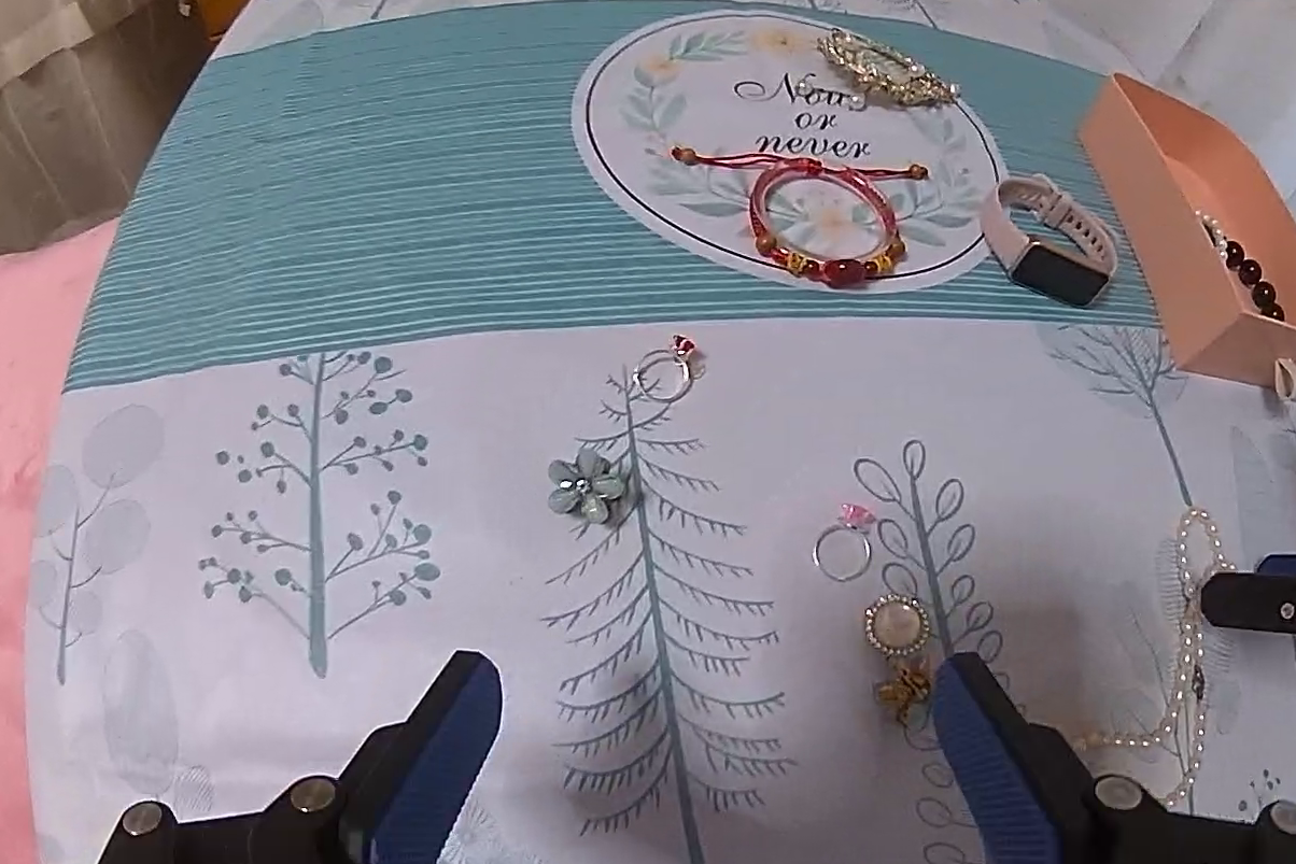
If the gold brooch at <886, 70> were picked up and set down at the flower brooch at <586, 484>, it would have traveled across the image to the left.
If the robot picked up the flower brooch at <586, 484>, it would carry it to the pearl earring by moving it to the right in the frame.
Judged by distance to the camera, the pearl earring versus the gold brooch at <886, 70> is closer.
toward the gold brooch at <886, 70>, the camera-relative depth direction for the flower brooch at <586, 484>: farther
